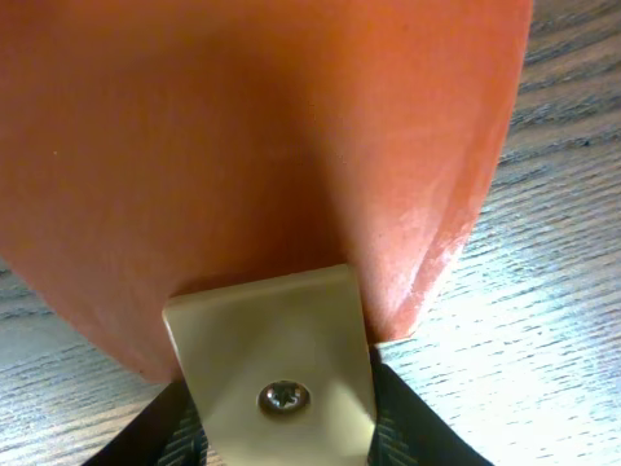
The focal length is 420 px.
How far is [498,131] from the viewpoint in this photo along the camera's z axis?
79 millimetres

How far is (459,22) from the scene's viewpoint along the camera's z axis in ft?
0.234

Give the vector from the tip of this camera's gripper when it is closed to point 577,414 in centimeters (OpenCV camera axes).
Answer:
(7.0, 0.9, 0.9)

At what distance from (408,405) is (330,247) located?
0.103 feet

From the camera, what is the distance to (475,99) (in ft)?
0.250

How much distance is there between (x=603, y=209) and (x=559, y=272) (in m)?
0.015

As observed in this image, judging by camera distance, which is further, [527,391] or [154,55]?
[527,391]

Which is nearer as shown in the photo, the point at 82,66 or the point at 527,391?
the point at 82,66

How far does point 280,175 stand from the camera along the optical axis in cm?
7.8

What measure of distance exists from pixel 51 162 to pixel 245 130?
3.7cm

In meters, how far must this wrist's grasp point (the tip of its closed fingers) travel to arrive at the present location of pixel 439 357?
0.036

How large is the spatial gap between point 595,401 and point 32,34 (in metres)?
0.140

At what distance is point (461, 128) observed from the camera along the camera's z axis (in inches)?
3.06

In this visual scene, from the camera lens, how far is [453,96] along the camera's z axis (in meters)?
0.076

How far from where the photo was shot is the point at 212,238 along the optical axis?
81 millimetres

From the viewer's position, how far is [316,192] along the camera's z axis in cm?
7.9

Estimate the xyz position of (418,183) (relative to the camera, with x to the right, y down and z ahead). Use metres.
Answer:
(0.020, -0.009, 0.080)

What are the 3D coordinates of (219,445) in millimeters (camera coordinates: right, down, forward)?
(-17, 41, 79)

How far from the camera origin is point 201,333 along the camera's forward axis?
7.3cm

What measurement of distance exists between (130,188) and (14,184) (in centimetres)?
2.2

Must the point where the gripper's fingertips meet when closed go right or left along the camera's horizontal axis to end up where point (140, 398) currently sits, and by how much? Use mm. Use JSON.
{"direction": "left", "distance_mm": 32}

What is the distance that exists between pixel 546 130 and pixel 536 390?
60 millimetres

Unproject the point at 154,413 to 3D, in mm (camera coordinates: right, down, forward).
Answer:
(-26, 30, 68)

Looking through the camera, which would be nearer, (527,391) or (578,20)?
(578,20)
